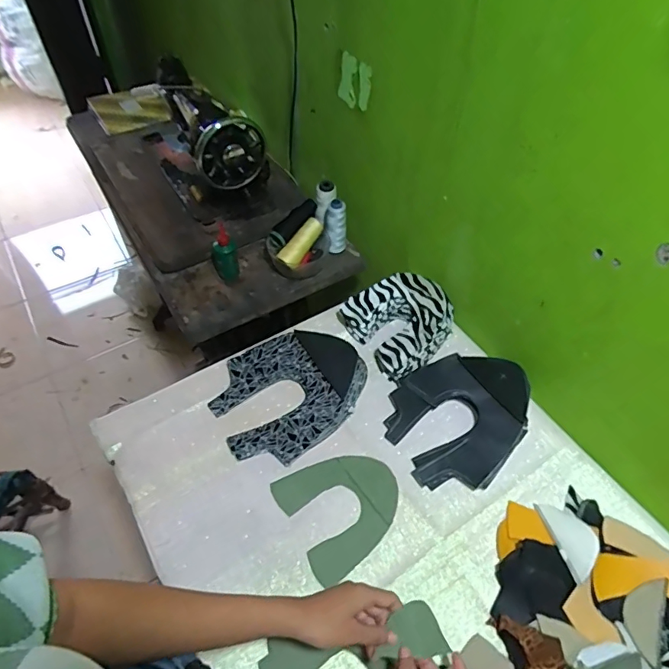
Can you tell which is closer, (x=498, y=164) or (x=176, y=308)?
(x=498, y=164)

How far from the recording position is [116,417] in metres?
0.73

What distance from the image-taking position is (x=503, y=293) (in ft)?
2.41

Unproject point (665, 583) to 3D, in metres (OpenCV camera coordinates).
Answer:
(0.414, 0.311, 0.594)

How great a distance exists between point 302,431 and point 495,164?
0.47 metres

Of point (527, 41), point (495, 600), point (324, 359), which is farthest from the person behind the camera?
point (324, 359)

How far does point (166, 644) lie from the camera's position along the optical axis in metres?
0.41

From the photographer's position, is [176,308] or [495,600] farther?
[176,308]

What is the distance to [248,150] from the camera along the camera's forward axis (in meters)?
0.91

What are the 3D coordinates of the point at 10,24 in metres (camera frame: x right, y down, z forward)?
(-1.433, -1.372, 2.100)

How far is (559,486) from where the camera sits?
0.69 metres

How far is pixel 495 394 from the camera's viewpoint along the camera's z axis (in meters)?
0.73

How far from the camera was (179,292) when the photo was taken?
0.91m

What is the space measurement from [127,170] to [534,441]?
1005 millimetres

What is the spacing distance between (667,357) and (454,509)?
0.33 metres

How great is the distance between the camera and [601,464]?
0.70 m

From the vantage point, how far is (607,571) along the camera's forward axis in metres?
0.60

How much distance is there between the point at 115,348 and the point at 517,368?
1.45 meters

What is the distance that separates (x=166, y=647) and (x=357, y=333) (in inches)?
20.75

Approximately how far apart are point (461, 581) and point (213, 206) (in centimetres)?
84.0

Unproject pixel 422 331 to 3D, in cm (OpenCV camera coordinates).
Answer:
(14.6, -0.6, 78.6)

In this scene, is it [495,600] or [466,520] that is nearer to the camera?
[495,600]

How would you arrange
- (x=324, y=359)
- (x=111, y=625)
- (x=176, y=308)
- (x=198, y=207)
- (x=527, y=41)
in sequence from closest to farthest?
(x=111, y=625) < (x=527, y=41) < (x=324, y=359) < (x=176, y=308) < (x=198, y=207)
